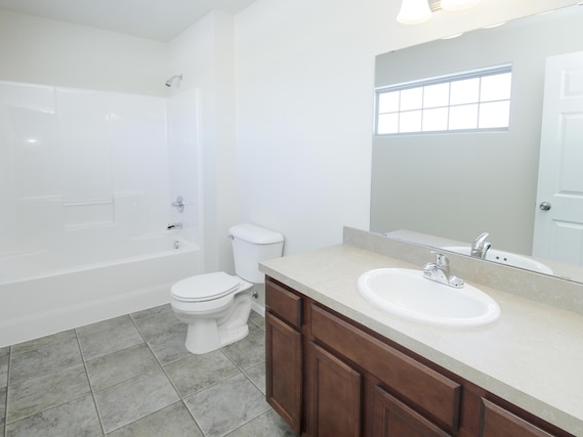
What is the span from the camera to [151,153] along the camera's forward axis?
12.3 feet

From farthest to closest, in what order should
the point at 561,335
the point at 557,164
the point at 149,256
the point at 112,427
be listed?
1. the point at 149,256
2. the point at 112,427
3. the point at 557,164
4. the point at 561,335

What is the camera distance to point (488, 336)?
1.01 meters

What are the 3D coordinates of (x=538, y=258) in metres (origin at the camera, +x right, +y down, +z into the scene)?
(0.94, 0.15, 1.33)

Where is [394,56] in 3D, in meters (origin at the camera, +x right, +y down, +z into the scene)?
(0.51, -0.81, 1.74)

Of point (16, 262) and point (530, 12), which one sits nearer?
point (530, 12)

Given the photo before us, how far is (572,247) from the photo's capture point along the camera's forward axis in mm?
1260

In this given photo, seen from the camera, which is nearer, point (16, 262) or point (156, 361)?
point (156, 361)

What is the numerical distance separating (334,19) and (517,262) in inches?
63.1

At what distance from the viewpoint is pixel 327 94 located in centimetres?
212

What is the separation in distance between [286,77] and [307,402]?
2.01 m

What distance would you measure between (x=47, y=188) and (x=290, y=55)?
2.55 meters

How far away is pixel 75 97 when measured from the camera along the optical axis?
3258 millimetres

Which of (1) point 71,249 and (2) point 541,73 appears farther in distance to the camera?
(1) point 71,249

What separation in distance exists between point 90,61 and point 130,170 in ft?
3.53

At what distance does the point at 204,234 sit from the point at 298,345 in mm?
1982

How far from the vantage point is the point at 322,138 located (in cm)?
218

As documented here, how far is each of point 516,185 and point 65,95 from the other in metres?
3.65

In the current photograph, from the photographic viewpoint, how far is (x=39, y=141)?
315cm

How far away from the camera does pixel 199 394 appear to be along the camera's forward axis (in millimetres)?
1984

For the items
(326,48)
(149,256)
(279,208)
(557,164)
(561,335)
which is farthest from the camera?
(149,256)

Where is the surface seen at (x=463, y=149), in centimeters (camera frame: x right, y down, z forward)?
(76, -30, 154)

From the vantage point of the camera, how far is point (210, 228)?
3.11m
